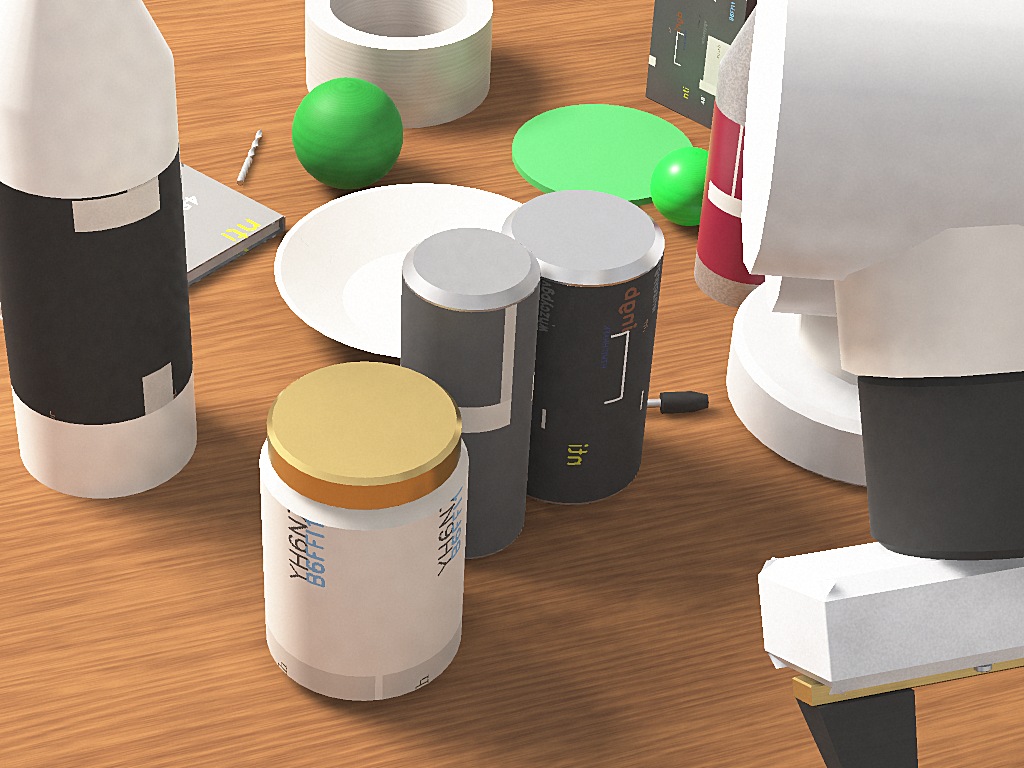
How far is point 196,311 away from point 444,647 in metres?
0.27

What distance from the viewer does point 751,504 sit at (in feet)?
2.91

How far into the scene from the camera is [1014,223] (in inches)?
20.82

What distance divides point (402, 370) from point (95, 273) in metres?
0.13

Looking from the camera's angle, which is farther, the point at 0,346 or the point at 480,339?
the point at 0,346

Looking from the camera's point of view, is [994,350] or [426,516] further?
[426,516]

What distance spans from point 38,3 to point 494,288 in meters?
0.20

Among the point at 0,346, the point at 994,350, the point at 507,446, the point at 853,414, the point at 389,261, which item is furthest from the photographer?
the point at 389,261

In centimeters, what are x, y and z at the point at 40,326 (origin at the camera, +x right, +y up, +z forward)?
(-18.7, 2.3, 82.0)

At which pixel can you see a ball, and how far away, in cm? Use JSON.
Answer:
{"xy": [680, 185], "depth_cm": 102.9}

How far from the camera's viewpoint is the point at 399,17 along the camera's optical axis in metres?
1.18

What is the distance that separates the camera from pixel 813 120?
1.697ft

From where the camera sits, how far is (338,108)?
103.0 cm

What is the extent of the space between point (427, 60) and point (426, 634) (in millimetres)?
419

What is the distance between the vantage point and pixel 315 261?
39.06 inches

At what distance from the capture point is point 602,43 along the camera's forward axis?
1.20 meters

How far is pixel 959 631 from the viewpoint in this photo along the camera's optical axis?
552 millimetres

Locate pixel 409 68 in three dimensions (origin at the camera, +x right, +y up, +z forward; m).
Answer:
(-0.054, 0.167, 1.095)
